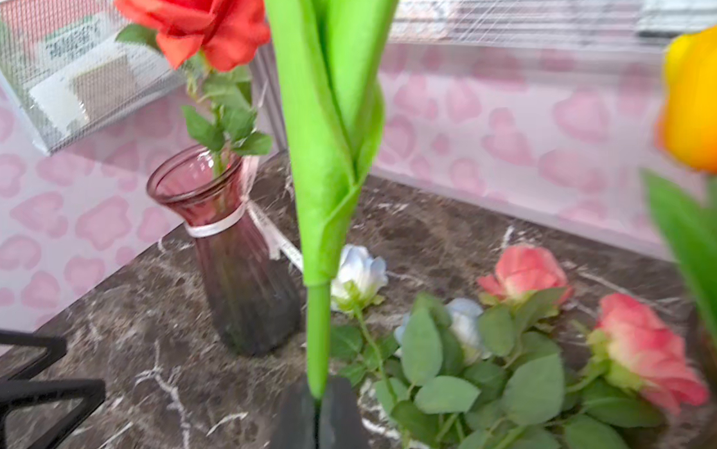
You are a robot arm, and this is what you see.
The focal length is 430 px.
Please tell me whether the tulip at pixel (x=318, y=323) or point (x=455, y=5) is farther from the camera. point (x=455, y=5)
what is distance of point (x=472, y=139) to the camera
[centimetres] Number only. 61.7
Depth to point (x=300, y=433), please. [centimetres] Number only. 8.3
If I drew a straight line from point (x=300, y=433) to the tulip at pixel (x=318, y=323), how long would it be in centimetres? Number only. 1.8
